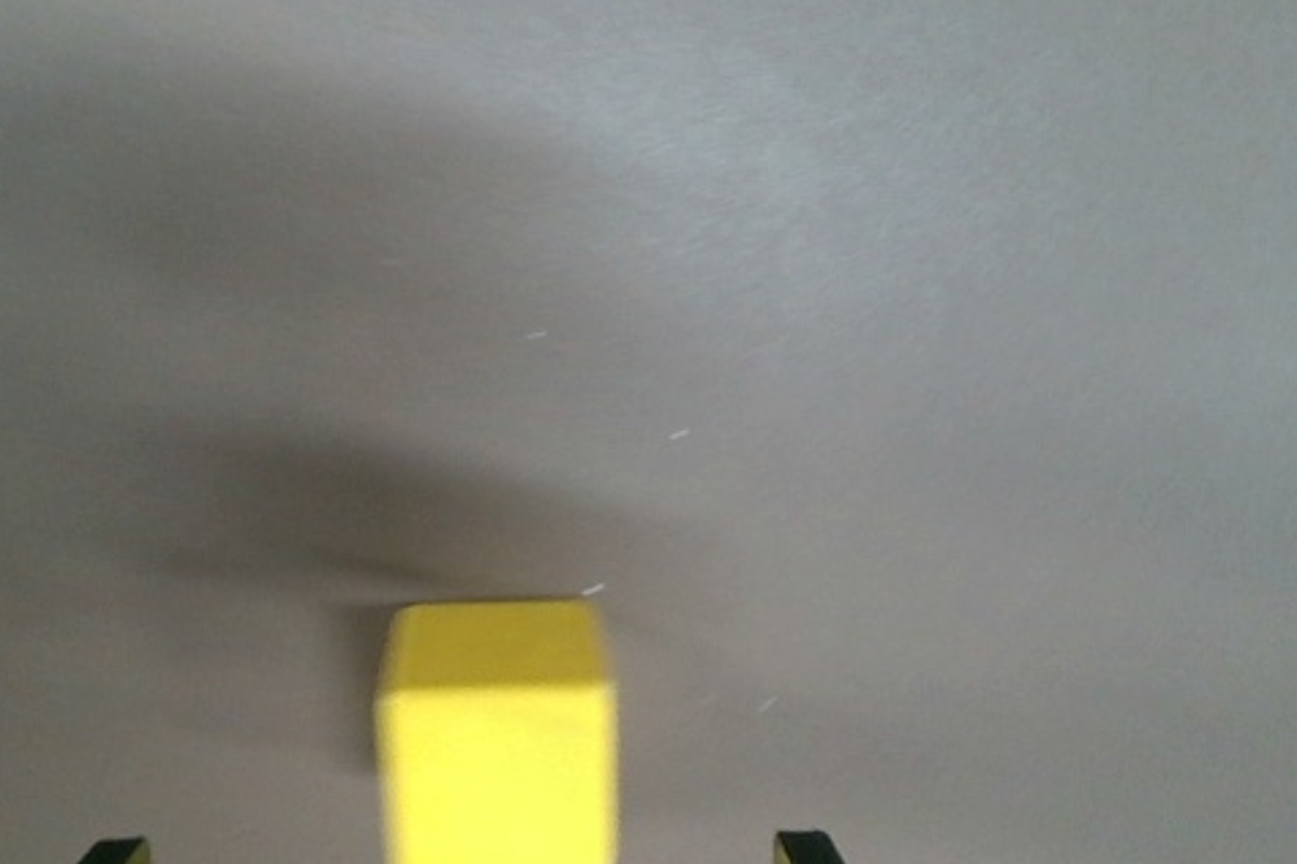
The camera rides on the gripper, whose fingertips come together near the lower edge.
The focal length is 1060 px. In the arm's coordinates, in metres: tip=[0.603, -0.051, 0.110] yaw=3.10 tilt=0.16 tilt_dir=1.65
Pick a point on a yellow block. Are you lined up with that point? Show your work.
Yellow block: pixel (494, 696)
Going straight down, the gripper lands at: (479, 580)
Offset right in the image ≈ 0.004 m
Offset up in the image ≈ -0.009 m
Image right, in the arm's axes = (cos(yaw), sin(yaw)) = (cos(3.10), sin(3.10)) = (-0.999, 0.042)
Image up, in the arm's axes = (-sin(yaw), cos(yaw)) = (-0.042, -0.999)
Move = offset right · image right + offset up · image up = 0.004 · (-0.999, 0.042) + (-0.009) · (-0.042, -0.999) = (-0.004, 0.009) m
Goal = tip + move = (0.603, -0.051) + (-0.004, 0.009) = (0.599, -0.042) m
Length of the move = √((-0.004)² + 0.009²) = 0.010 m
Lined up (within 0.02 m)? 0.010 < 0.02, so yes
